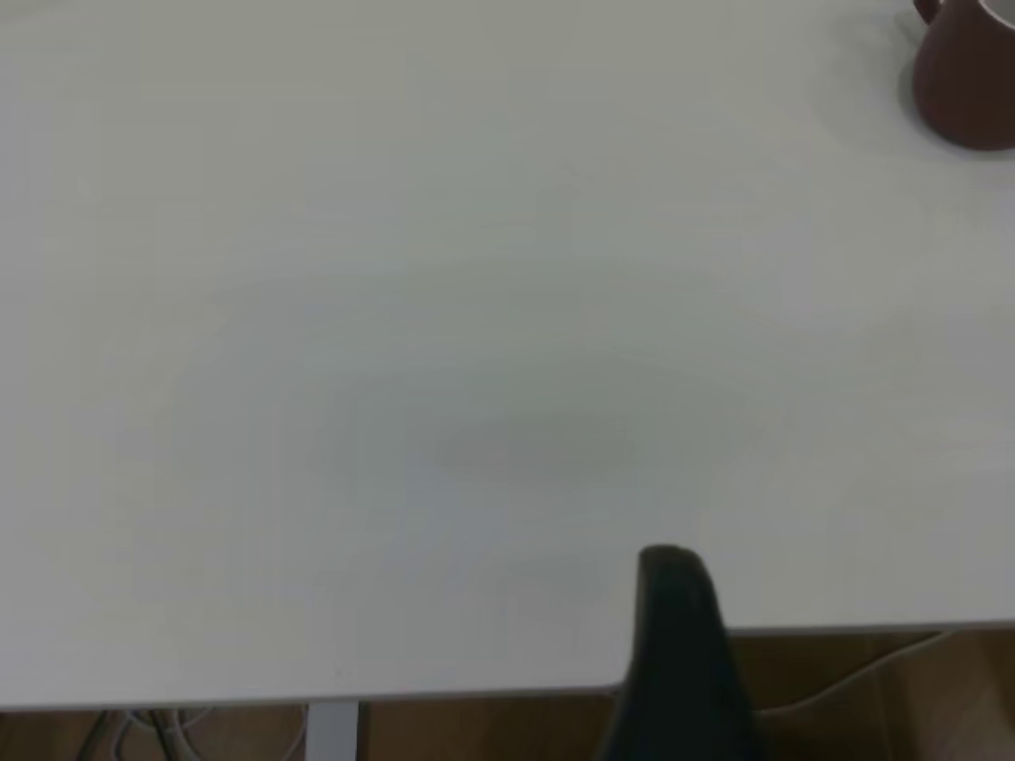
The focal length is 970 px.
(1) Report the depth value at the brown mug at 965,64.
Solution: approx. 52.4 centimetres
